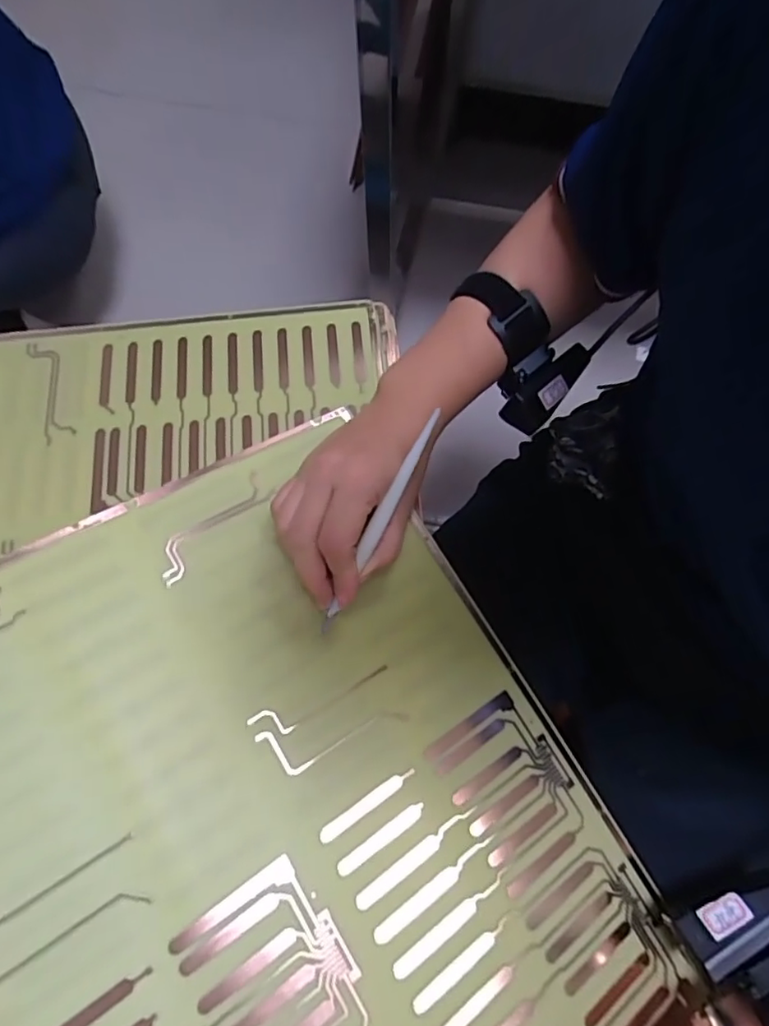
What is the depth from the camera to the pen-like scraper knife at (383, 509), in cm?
33.6
